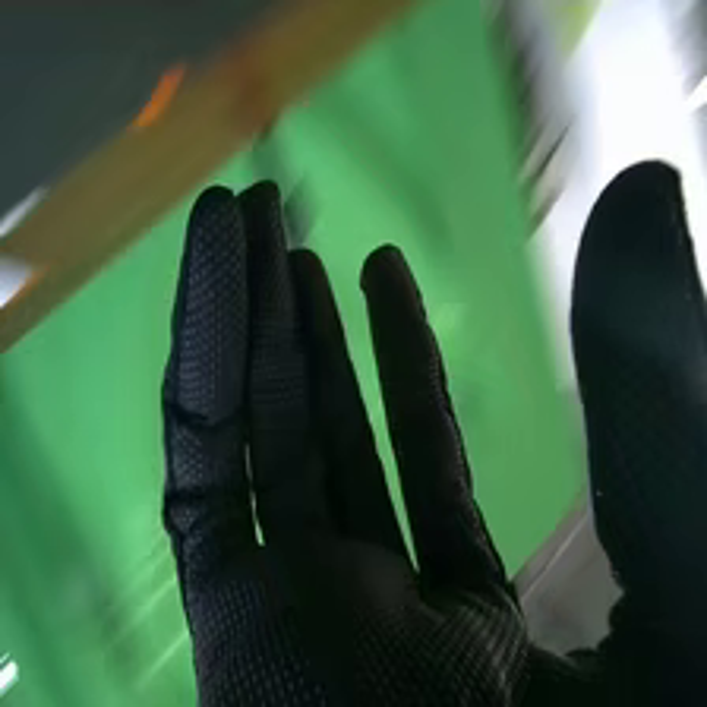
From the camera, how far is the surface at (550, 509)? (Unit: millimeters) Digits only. 1340
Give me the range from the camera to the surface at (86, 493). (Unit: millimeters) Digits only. 1071
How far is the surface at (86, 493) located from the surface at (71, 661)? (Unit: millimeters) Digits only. 275
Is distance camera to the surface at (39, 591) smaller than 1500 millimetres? Yep
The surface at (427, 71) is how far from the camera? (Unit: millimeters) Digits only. 1208
